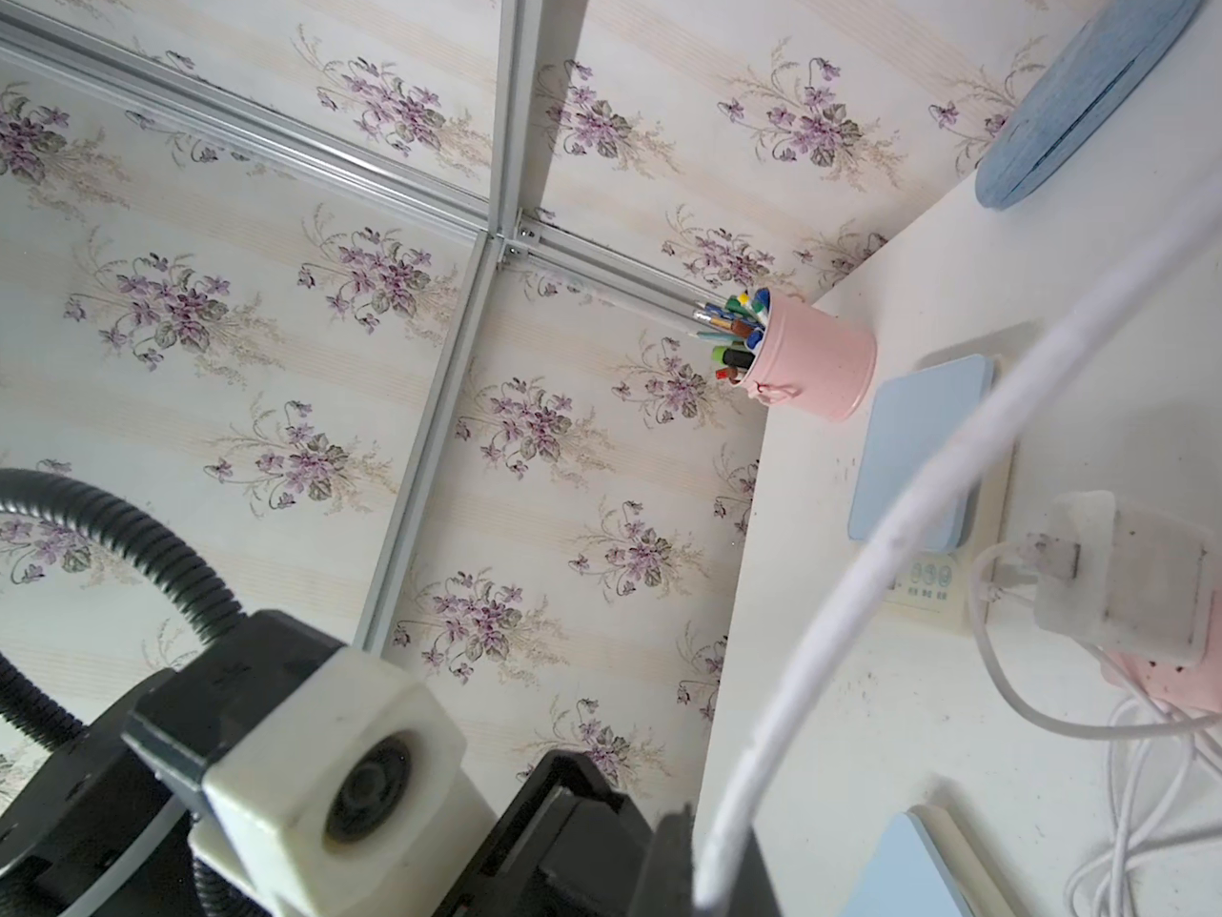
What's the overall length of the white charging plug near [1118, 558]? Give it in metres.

0.078 m

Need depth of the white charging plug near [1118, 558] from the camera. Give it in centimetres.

24.4 cm

